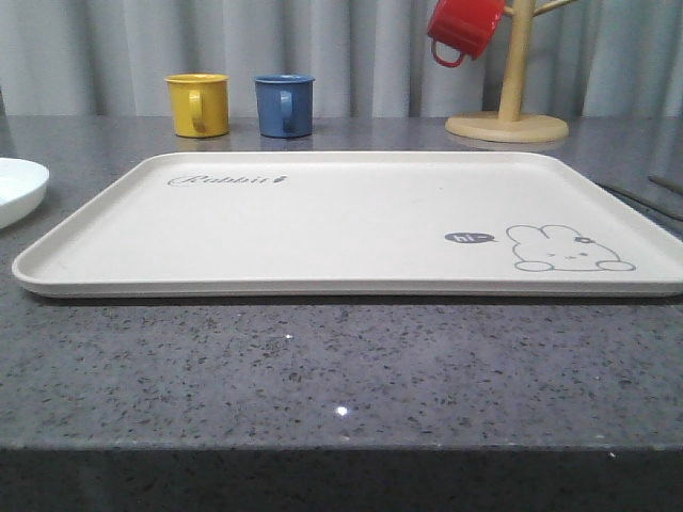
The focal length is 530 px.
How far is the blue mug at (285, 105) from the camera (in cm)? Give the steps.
Edges: (258, 105), (312, 105)
True span ~ 6.4 cm
Span in pixels = 312 - 258 = 54 px
Depth = focal length * true span / span in pixels = 530 * 6.4 / 54 = 62.8 cm
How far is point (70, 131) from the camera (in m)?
0.781
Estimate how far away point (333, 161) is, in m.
0.506
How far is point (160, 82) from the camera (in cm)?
75.5
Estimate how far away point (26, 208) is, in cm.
36.9
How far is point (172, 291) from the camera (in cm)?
26.3
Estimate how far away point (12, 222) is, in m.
0.359
